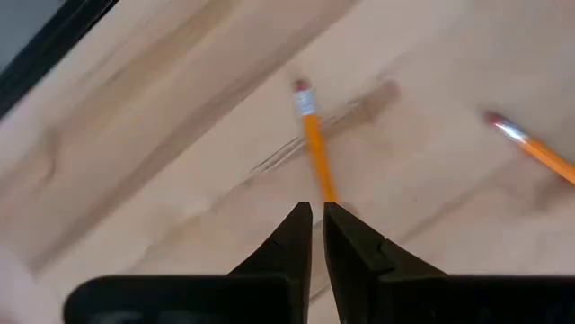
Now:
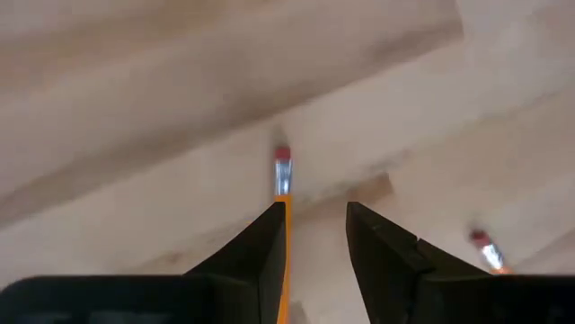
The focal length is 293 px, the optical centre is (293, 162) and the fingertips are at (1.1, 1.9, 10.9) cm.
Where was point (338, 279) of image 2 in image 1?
[375, 182]
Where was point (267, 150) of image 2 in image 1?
[289, 88]
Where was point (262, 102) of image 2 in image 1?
[277, 54]
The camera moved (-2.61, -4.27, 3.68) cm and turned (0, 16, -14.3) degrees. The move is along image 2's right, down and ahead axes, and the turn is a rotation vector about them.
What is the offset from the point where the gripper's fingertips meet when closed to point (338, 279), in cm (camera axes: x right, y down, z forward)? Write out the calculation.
Match in image 1: (375, 182)
Lens distortion: small
Without the rotation = (375, 182) rotated by (0, -16, 14.3) degrees = (285, 190)
Parallax in y = 190 − 279 = -89 px
Pixels from centre = 190 − 162 = 28 px
Depth = (focal length × move down − pixels from centre × move ahead) ÷ parallax = (293 × (-4.27) − 28 × 3.68) ÷ (-89) = (-1251.11 − 103.04) ÷ (-89) = -1354.15 ÷ (-89) = 15.2 cm
Right of the camera = (x − centre x) × depth ÷ focal length = (338 − 293) × 15.2 ÷ 293 = 2.3 cm
Down from the camera = (y − centre y) × depth ÷ focal length = (279 − 162) × 15.2 ÷ 293 = 6.1 cm
From the fingertips = (right, down, depth) − fingertips = (2.3, 6.1, 15.2) − (1.1, 1.9, 10.9) = (1.2, 4.2, 4.3) cm
Between the fingers? no
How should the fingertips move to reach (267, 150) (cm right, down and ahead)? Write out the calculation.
Match in image 1: (289, 88)
Lens distortion: small
Without the rotation = (289, 88) rotated by (0, -16, 14.3) degrees = (225, 76)
Parallax in y = 76 − 150 = -74 px
Pixels from centre = 76 − 162 = -86 px
Depth = (focal length × move down − pixels from centre × move ahead) ÷ parallax = (293 × (-4.27) − (-86) × 3.68) ÷ (-74) = (-1251.11 − (-316.48)) ÷ (-74) = -934.63 ÷ (-74) = 12.6 cm
Right of the camera = (x − centre x) × depth ÷ focal length = (267 − 293) × 12.6 ÷ 293 = -1.1 cm
Down from the camera = (y − centre y) × depth ÷ focal length = (150 − 162) × 12.6 ÷ 293 = -0.5 cm
From the fingertips = (right, down, depth) − fingertips = (-1.1, -0.5, 12.6) − (1.1, 1.9, 10.9) = (-2.2, -2.4, 1.7) cm
Between the fingers? no
